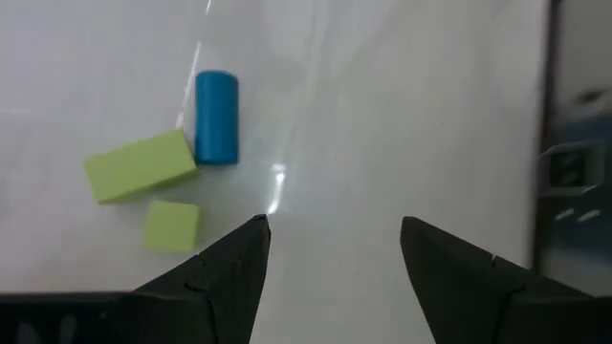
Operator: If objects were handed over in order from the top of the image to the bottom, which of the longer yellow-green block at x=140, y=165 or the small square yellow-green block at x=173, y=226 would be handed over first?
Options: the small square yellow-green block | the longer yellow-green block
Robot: the longer yellow-green block
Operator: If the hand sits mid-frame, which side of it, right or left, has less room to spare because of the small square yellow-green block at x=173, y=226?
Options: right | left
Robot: left
